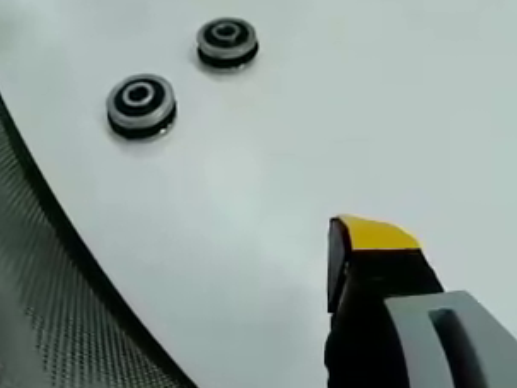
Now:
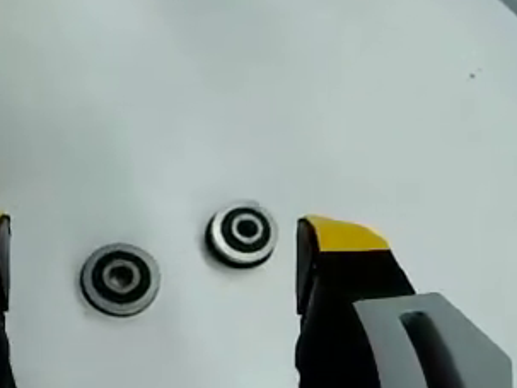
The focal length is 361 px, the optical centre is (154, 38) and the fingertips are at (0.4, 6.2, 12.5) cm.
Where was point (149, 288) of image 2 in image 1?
[165, 99]
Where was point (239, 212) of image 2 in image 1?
[217, 23]
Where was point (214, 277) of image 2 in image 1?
[213, 80]
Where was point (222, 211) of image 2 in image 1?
[203, 27]
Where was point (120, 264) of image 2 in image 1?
[135, 86]
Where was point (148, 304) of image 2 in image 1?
[170, 114]
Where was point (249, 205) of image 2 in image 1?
[226, 19]
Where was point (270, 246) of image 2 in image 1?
[253, 43]
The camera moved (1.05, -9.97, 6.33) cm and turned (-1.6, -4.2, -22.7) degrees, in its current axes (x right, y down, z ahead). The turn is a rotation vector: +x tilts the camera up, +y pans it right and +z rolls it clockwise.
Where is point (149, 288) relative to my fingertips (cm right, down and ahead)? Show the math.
Same point in image 1: (165, 99)
Lens distortion: too large to triangulate
Depth by eye ≈ 15.6 cm
Right of the camera ≈ -0.3 cm
Down from the camera ≈ 13.0 cm
Offset = (right, down, depth) - fingertips = (-0.3, 13.0, 15.6) - (0.4, 6.2, 12.5) = (-0.7, 6.8, 3.1) cm
Between the fingers? no
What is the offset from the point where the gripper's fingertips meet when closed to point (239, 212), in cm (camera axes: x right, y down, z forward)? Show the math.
Same point in image 1: (217, 23)
Lens distortion: too large to triangulate
Depth by eye ≈ 19.4 cm
Right of the camera ≈ 5.1 cm
Down from the camera ≈ 10.4 cm
Offset = (right, down, depth) - fingertips = (5.1, 10.4, 19.4) - (0.4, 6.2, 12.5) = (4.7, 4.2, 6.9) cm
Between the fingers? no
